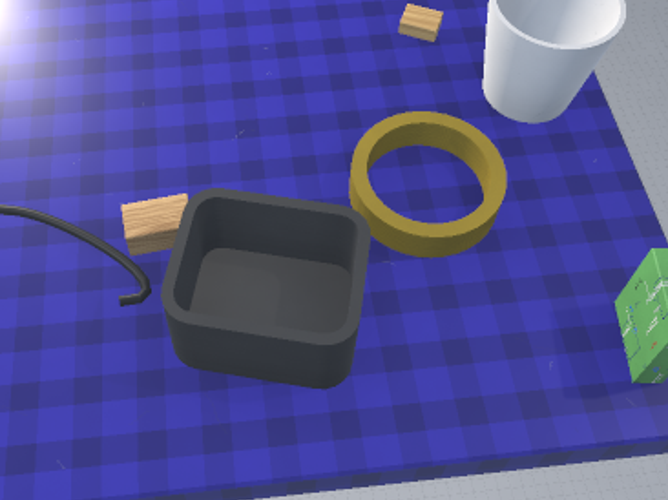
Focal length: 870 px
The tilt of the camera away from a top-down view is 30 degrees.
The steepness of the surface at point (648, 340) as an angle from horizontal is 90 degrees.
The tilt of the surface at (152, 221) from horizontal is 1 degree.
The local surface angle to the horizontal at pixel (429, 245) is 89 degrees.
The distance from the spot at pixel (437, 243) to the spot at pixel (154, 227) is 17 cm.
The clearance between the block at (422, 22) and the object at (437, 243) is 9 cm.
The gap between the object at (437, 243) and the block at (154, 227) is 10 cm.
